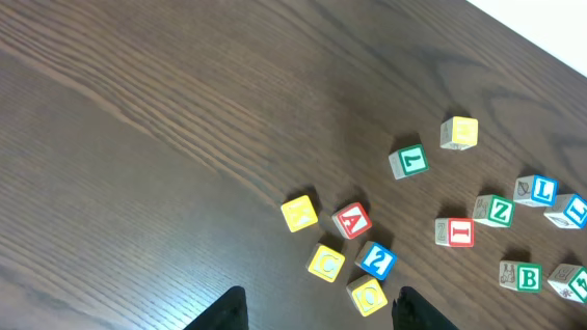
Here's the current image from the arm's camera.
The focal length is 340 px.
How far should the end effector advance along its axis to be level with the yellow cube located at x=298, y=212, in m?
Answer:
0.232 m more.
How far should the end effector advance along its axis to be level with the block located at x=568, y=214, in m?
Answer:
0.263 m more.
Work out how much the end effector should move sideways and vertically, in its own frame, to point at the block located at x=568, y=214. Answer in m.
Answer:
To line the gripper up with the block located at x=568, y=214 in its own frame, it should move 0.289 m right and 0.126 m down.
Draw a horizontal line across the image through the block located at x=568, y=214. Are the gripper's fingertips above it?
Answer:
No.
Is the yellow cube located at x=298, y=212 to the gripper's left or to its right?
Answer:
The yellow cube located at x=298, y=212? left.
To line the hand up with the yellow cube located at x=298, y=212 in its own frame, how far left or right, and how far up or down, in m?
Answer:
The gripper should go 0.020 m left and 0.105 m down.
